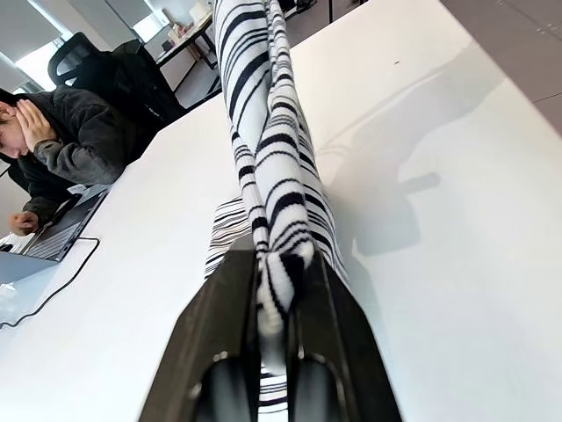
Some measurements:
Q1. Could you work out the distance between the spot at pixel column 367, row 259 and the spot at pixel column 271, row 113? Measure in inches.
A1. 6.4 in

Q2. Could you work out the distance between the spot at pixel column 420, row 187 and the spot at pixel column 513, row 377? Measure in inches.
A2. 5.9 in

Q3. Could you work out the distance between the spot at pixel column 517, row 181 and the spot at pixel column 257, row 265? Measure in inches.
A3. 8.8 in

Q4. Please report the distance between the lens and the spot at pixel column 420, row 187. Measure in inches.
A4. 9.3 in

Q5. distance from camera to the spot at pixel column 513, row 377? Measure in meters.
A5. 0.136 m

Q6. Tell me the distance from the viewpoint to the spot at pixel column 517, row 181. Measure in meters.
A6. 0.196 m

